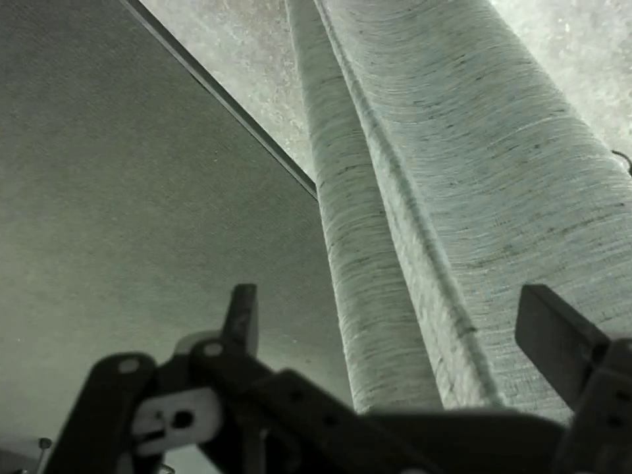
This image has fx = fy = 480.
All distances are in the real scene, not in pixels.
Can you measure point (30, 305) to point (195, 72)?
134.7 cm.

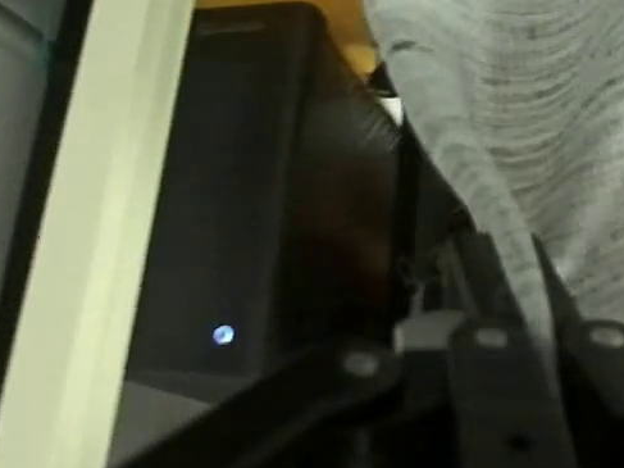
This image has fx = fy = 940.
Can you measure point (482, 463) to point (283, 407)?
2.6 cm.

